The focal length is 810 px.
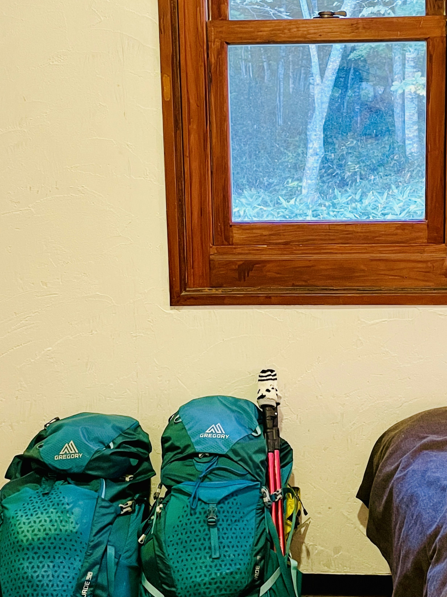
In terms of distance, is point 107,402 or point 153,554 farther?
point 107,402

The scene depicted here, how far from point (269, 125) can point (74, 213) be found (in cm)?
57

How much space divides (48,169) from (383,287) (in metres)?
0.94

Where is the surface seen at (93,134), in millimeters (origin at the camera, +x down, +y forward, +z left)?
(-429, 2174, 340)

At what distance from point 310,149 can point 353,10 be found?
36cm

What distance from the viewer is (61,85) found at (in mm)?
2168

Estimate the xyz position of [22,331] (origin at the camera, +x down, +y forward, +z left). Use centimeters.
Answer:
(9, 225, 56)

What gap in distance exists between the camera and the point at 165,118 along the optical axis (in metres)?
2.14

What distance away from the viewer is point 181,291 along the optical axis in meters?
2.20

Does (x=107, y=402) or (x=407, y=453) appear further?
(x=107, y=402)

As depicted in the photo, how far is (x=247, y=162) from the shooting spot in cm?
222

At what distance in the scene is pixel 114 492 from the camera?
198 cm

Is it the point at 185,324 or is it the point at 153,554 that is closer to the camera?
the point at 153,554

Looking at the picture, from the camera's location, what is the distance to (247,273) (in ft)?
7.24

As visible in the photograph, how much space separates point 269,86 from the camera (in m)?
2.19

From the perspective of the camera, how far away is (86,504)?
192cm

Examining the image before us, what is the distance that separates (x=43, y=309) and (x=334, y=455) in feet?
2.92

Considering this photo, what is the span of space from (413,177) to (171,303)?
73cm

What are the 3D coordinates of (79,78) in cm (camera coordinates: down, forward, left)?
(-57, 216, 37)

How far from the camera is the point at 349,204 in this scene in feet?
7.23

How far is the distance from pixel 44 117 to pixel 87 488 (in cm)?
97
